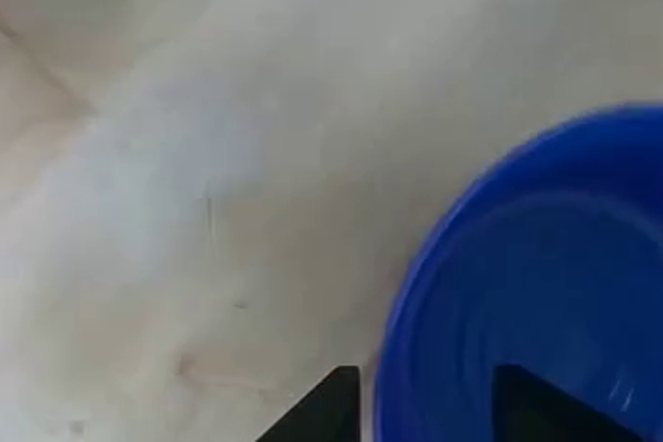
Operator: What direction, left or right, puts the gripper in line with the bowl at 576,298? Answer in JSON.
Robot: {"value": "right"}
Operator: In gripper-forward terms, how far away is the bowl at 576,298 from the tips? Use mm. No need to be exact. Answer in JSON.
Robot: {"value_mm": 61}
